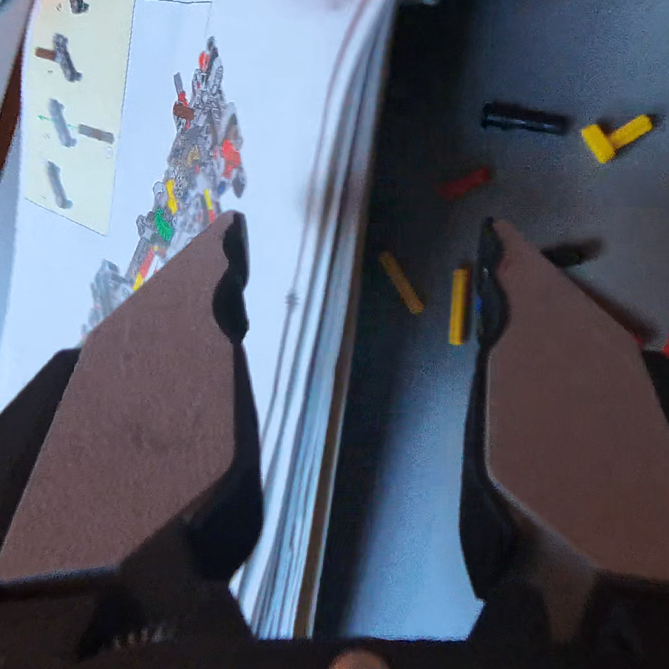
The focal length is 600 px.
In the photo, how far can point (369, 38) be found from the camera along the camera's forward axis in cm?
15.5

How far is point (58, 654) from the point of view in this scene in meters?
0.06

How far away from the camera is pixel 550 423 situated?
8.0 cm

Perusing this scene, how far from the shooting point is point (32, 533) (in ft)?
0.23

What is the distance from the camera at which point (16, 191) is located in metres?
0.30

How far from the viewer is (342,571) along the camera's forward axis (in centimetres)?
20.9
